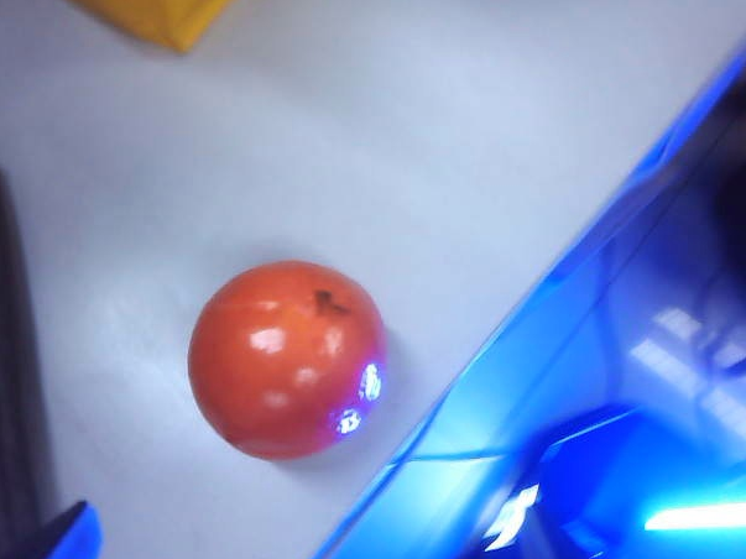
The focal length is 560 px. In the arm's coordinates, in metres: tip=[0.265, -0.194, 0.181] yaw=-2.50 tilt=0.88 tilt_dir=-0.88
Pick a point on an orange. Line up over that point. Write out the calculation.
Orange: at (287, 360)
Spot straight below the gripper: (358, 510)
Offset right in the picture ~ -0.021 m
Offset up in the picture ~ 0.046 m
Picture right, in the arm's axes = (cos(yaw), sin(yaw)) = (cos(-2.50), sin(-2.50)) = (-0.801, -0.598)
Picture up, in the arm's axes = (-sin(yaw), cos(yaw)) = (0.598, -0.801)
Move = offset right * picture right + offset up * picture up = -0.021 * (-0.801, -0.598) + 0.046 * (0.598, -0.801) = (0.044, -0.024) m
Goal = tip + move = (0.265, -0.194) + (0.044, -0.024) = (0.309, -0.218) m
Distance to move = sqrt(0.044**2 + (-0.024)**2) = 0.050 m
Already lined up (within 0.02 m)? 0.050 >= 0.02, so no
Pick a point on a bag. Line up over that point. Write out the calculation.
Bag: at (155, 10)
Spot straight below the gripper: (358, 510)
Offset right in the picture ~ -0.109 m
Offset up in the picture ~ 0.239 m
Picture right, in the arm's axes = (cos(yaw), sin(yaw)) = (cos(-2.50), sin(-2.50)) = (-0.801, -0.598)
Picture up, in the arm's axes = (-sin(yaw), cos(yaw)) = (0.598, -0.801)
Move = offset right * picture right + offset up * picture up = -0.109 * (-0.801, -0.598) + 0.239 * (0.598, -0.801) = (0.230, -0.126) m
Goal = tip + move = (0.265, -0.194) + (0.230, -0.126) = (0.495, -0.320) m
Distance to move = sqrt(0.230**2 + (-0.126)**2) = 0.262 m
Already lined up (within 0.02 m)? 0.262 >= 0.02, so no
